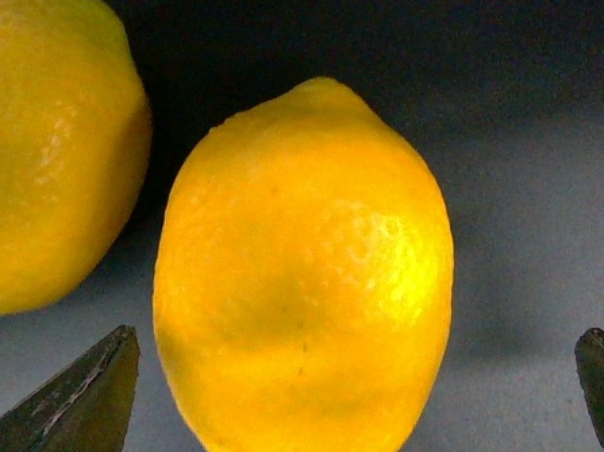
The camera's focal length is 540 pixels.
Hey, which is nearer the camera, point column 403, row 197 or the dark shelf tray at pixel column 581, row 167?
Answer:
Point column 403, row 197.
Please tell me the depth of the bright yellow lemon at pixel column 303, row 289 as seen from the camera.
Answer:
91 millimeters.
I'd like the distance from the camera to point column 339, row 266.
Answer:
90 millimeters.
